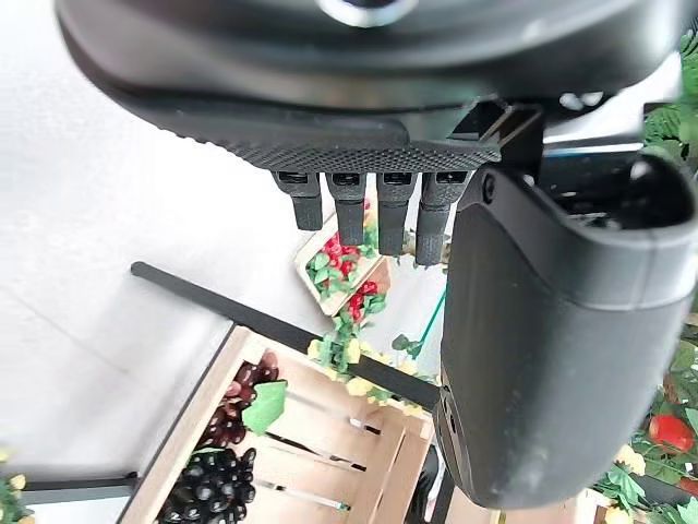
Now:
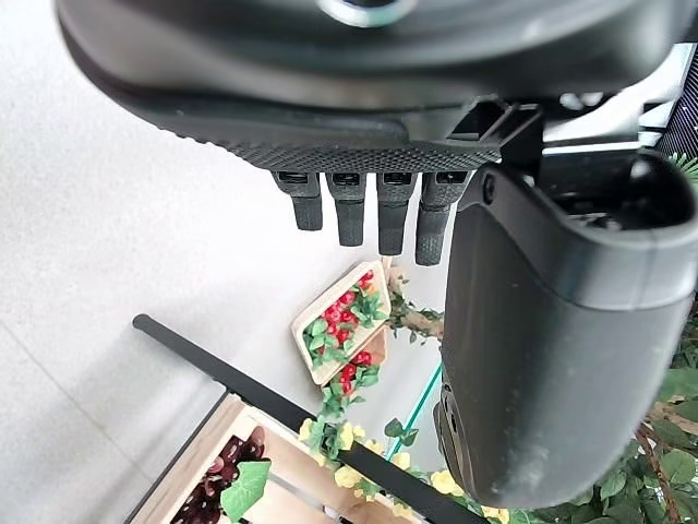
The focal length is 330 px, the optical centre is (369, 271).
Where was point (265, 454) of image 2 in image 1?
[280, 376]
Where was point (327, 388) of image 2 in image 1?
[338, 317]
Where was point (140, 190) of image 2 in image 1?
[102, 127]
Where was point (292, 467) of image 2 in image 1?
[307, 384]
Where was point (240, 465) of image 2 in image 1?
[257, 387]
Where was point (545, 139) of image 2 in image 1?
on the gripper
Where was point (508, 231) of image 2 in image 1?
on the gripper
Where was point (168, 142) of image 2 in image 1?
hidden
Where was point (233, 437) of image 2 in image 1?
[245, 362]
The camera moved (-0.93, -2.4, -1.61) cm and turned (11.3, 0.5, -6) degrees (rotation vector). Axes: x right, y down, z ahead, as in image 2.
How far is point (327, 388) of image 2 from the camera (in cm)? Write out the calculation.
Match in image 1: (338, 317)
Lens distortion: small
Without the rotation = (338, 317) rotated by (-11.3, -0.5, 6) degrees = (325, 382)
Parallax in y = 382 - 388 = -6 px, too small to triangulate
Depth ≈ 103.3 cm
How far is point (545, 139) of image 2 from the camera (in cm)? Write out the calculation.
Match in image 1: it moves with the camera, so can't triangulate
Depth ≈ 6.1 cm
